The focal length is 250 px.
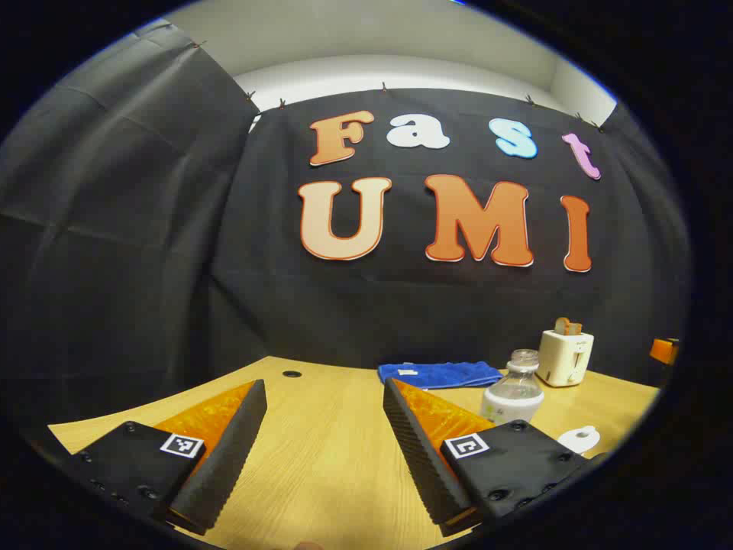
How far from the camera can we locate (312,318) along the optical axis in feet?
2.562

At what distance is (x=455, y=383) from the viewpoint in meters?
0.587

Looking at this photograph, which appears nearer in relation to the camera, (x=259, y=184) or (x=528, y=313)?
(x=528, y=313)

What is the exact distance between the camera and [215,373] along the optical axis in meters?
0.729

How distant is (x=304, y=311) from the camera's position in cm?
78.4

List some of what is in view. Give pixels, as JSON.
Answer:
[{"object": "clear water bottle", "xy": [513, 393]}]

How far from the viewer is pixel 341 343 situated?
2.528 feet

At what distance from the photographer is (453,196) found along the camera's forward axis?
2.393 feet

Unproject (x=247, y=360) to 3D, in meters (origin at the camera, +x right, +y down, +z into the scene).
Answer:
(-0.427, 0.361, 0.764)

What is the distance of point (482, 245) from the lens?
28.01 inches

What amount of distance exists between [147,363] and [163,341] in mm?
97

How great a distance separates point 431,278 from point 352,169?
516mm

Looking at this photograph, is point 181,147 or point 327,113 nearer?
point 181,147

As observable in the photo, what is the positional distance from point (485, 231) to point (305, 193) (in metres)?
0.646

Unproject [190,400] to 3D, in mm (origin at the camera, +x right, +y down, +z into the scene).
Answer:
(-337, 288, 329)

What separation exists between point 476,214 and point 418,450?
0.783m

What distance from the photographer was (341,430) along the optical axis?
13.61 inches

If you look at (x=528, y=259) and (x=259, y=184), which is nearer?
(x=528, y=259)
